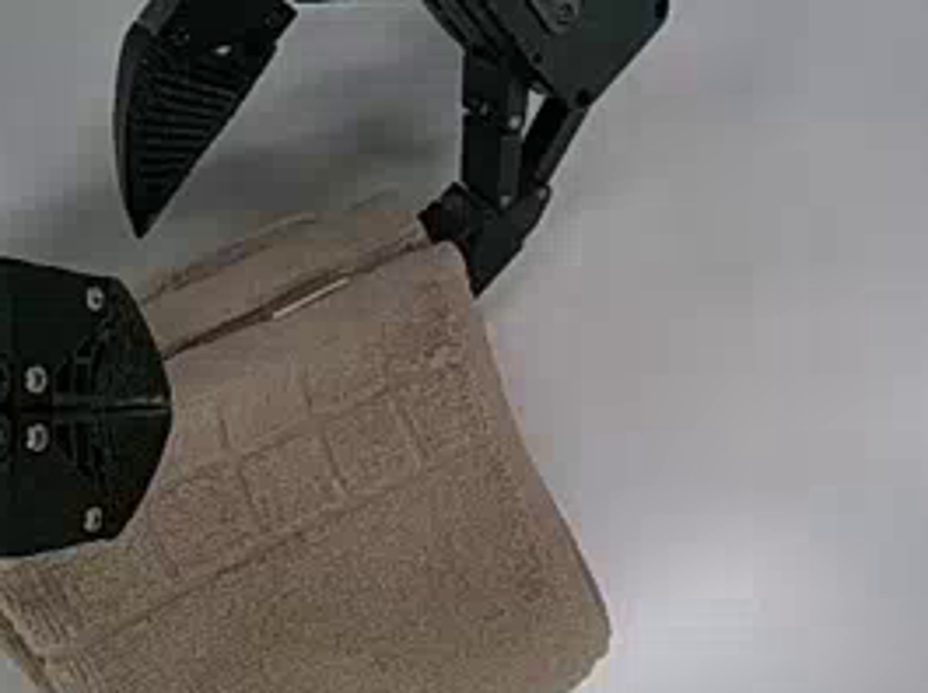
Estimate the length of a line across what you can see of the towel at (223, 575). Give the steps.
Actual size ≈ 17.2 cm
Edge pixels: (43, 688), (503, 401)
Size in the image = √((503 − 43)² + (688 − 401)²) = 542 px
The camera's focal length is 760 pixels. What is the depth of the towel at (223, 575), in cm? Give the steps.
Distance = focal length × actual size / size in the image = 760 × 17.2 / 542 = 24.1 cm
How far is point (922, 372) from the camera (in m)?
0.424
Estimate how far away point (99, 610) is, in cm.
22.5
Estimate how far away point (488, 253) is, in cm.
27.2
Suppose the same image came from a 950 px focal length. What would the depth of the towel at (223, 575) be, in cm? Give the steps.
Distance = focal length × actual size / size in the image = 950 × 17.2 / 542 = 30.1 cm
